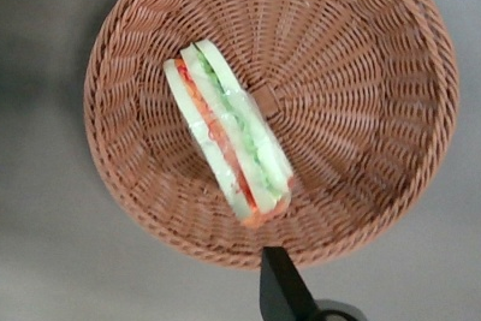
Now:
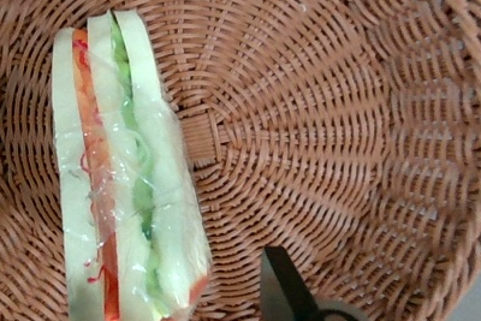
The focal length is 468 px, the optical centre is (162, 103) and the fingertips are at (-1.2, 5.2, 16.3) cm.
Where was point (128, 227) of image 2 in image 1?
[247, 162]
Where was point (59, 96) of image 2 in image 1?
[181, 103]
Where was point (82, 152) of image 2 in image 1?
[207, 130]
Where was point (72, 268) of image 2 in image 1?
[225, 188]
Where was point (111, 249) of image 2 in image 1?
[242, 175]
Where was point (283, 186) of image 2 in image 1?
[324, 114]
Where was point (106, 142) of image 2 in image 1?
[218, 121]
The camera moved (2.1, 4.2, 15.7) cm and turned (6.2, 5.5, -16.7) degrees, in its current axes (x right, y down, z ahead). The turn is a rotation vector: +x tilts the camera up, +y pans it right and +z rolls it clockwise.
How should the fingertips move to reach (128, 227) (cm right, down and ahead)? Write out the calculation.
Same point in image 1: (247, 162)
Lens distortion: small
Without the rotation = (247, 162) rotated by (-6.2, -5.5, 16.7) degrees = (175, 229)
Shift in x = 175 - 128 = 47 px
Pixels from centre = 175 - 162 = 13 px
Depth = (focal length * move right - pixels from centre * move ahead) / shift = (468 * 2.1 - 13 * 15.7) / 47 = (982.8 - 204.1) / 47 = 778.7 / 47 = 16.6 cm
Right of the camera = (x - centre x) * depth / focal length = (128 - 162) * 16.6 / 468 = -1.2 cm
Down from the camera = (y - centre y) * depth / focal length = (227 - 103) * 16.6 / 468 = 4.4 cm
From the fingertips = (right, down, depth) - fingertips = (-1.2, 4.4, 16.6) - (-1.2, 5.2, 16.3) = (0.0, -0.8, 0.3) cm
Would the fingertips close on that exact spot? yes
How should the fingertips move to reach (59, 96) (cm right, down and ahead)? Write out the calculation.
Same point in image 1: (181, 103)
Lens distortion: small
Without the rotation = (181, 103) rotated by (-6.2, -5.5, 16.7) degrees = (128, 152)
Shift in x = 128 - 59 = 69 px
Pixels from centre = 128 - 162 = -34 px
Depth = (focal length * move right - pixels from centre * move ahead) / shift = (468 * 2.1 - (-34) * 15.7) / 69 = (982.8 - (-533.8)) / 69 = 1516.6 / 69 = 22.0 cm
Right of the camera = (x - centre x) * depth / focal length = (59 - 162) * 22.0 / 468 = -4.8 cm
Down from the camera = (y - centre y) * depth / focal length = (96 - 103) * 22.0 / 468 = -0.3 cm
From the fingertips = (right, down, depth) - fingertips = (-4.8, -0.3, 22.0) - (-1.2, 5.2, 16.3) = (-3.6, -5.5, 5.7) cm
Would the fingertips close on that exact spot? no
